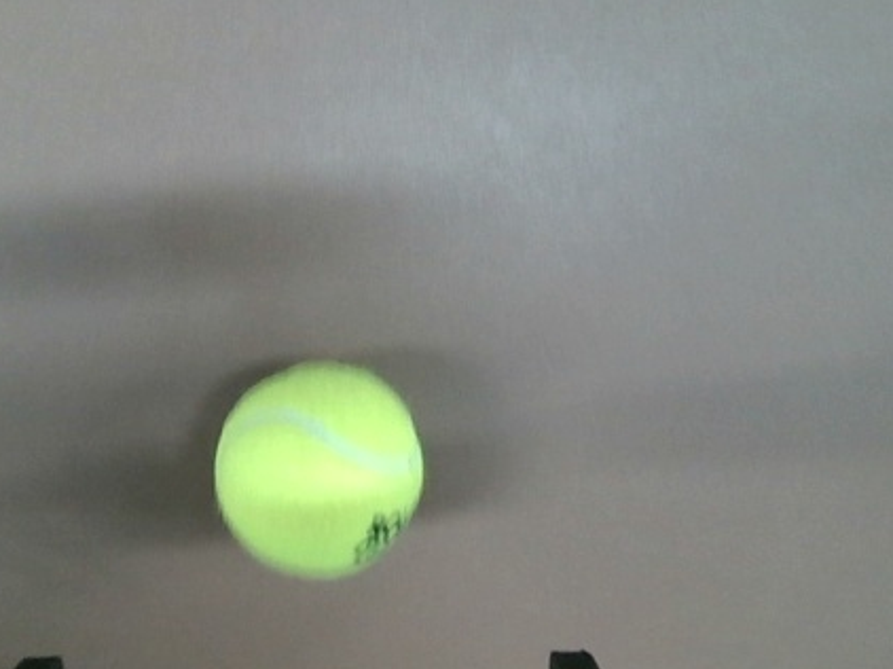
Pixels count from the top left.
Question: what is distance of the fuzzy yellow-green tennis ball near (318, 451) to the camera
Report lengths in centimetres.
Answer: 25.0 cm.

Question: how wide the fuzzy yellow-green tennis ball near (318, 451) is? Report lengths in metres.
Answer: 0.066 m.

